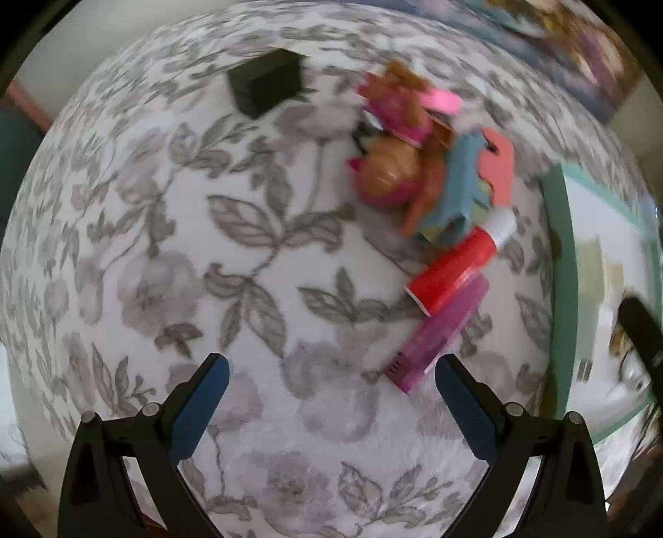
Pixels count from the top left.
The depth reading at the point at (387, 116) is 100 mm.
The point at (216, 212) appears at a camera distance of 144 mm.
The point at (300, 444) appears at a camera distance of 125 mm.
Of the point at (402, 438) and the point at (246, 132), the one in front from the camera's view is the point at (402, 438).
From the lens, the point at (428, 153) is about 118 mm away.
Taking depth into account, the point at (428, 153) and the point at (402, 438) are 162 mm apart.
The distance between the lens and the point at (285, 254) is 140 mm.
